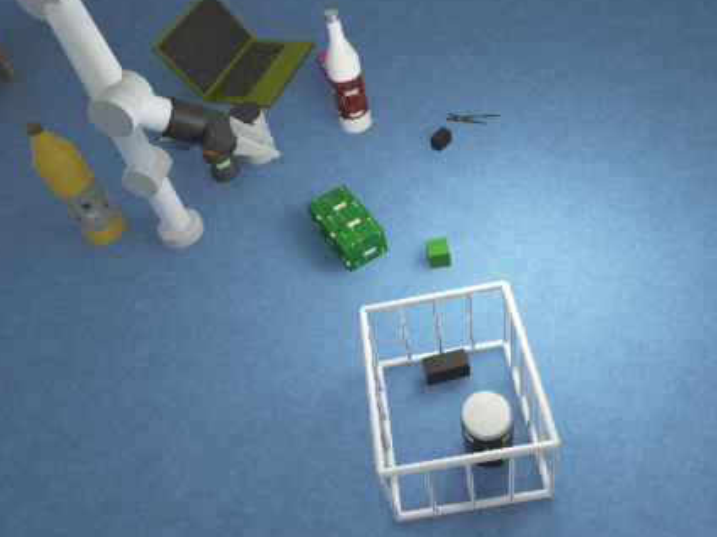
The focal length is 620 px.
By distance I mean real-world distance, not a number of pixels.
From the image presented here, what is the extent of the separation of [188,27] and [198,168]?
0.47 meters

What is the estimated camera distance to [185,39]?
1.69 metres

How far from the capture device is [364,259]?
1227 mm

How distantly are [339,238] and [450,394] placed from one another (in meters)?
0.36

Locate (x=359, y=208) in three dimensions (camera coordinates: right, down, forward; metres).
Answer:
(0.002, -0.122, 1.238)

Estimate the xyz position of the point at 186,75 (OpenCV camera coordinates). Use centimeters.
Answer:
(-47.0, -53.2, 167.2)

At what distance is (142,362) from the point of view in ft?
3.90

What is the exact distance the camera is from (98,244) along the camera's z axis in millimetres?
1418

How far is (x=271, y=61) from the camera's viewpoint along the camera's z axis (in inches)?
69.50

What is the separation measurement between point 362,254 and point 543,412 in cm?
52.0

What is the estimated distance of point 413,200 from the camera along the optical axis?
52.21 inches

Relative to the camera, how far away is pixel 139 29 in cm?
207.1

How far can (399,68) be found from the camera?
1648 millimetres

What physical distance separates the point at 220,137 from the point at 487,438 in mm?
629

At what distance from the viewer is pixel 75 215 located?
1.35 metres

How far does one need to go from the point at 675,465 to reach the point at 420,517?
0.37 meters

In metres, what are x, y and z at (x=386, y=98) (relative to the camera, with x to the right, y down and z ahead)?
(0.072, -0.440, 1.573)
